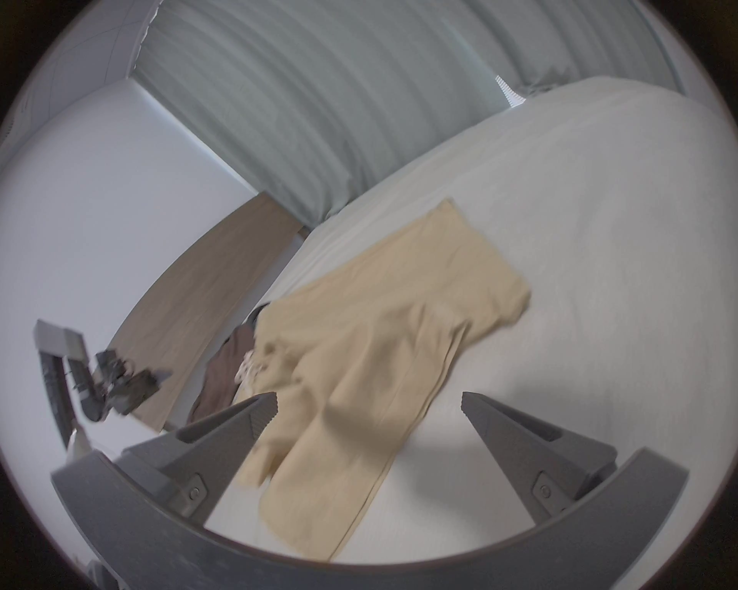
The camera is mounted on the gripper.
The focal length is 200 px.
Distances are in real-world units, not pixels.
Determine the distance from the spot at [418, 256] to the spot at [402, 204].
Approx. 27.5 centimetres

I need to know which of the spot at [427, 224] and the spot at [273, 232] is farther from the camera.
The spot at [273, 232]

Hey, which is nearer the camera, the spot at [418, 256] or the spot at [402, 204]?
The spot at [418, 256]

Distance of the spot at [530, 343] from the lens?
Approx. 10.1 centimetres

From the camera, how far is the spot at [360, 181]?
Approx. 107.1 centimetres

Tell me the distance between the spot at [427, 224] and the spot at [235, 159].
Approx. 147.9 centimetres

